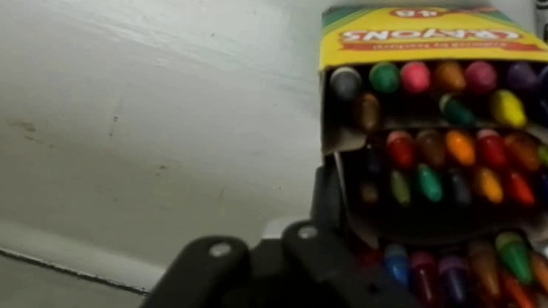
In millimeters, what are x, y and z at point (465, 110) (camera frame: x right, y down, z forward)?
(51, -12, 140)

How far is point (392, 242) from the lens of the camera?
137mm

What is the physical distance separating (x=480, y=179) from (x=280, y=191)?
0.140 meters

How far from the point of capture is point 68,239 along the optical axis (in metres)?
0.293

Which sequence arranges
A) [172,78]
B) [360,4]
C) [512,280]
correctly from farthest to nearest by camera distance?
[172,78]
[360,4]
[512,280]

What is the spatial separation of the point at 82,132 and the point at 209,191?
64mm

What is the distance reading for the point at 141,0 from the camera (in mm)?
234

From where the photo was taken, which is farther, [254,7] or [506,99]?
[254,7]

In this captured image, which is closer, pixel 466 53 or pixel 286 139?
pixel 466 53

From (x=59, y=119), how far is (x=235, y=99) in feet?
0.265

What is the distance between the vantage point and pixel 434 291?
5.17 inches

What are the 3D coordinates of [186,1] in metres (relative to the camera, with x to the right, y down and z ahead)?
(-0.036, -0.064, 0.232)

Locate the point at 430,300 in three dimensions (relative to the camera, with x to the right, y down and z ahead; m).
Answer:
(0.038, 0.035, 0.130)

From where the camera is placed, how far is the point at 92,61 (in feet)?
0.816

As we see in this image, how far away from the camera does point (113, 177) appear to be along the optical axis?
0.898 feet

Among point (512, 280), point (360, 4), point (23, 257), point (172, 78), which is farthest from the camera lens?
point (23, 257)

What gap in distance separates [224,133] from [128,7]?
0.068 metres

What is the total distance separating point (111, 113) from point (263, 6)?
0.087 m

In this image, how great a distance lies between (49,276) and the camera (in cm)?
30.3

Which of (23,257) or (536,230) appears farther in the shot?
(23,257)

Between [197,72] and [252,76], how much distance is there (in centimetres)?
2.4

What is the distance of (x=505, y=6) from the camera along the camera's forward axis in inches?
8.48

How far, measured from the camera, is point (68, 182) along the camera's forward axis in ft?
0.911
